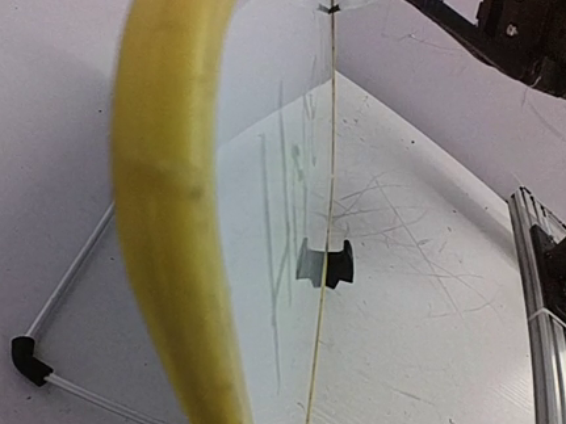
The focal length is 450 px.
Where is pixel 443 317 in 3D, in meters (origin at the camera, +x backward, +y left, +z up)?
(-0.371, -0.142, -0.091)

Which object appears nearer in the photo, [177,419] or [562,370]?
[177,419]

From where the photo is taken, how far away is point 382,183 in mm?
484

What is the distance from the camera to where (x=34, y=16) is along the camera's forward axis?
0.39m

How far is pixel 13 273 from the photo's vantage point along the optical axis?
21.0 centimetres

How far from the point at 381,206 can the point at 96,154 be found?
27.9cm

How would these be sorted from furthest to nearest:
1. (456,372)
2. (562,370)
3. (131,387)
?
(562,370), (456,372), (131,387)

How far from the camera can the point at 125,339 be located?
21.9cm

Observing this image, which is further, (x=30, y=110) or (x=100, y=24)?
(x=100, y=24)

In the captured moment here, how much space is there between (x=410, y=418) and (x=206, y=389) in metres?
0.28

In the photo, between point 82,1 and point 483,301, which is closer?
point 483,301

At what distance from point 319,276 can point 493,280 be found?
0.26 metres

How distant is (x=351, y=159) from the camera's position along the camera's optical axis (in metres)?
0.48

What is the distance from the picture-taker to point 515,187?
703 millimetres

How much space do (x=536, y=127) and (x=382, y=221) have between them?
0.41 meters

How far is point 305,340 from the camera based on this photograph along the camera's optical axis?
275mm

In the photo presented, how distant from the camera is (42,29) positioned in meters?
0.38

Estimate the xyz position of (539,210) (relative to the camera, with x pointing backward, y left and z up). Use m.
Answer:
(-0.681, -0.438, 0.007)

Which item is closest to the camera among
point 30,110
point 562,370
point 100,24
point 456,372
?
point 30,110

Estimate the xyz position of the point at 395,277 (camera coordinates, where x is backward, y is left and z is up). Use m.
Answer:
(-0.375, -0.098, -0.056)

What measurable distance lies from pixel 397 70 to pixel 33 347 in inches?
25.51

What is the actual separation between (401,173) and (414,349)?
0.844 feet

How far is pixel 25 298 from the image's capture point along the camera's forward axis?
8.02 inches
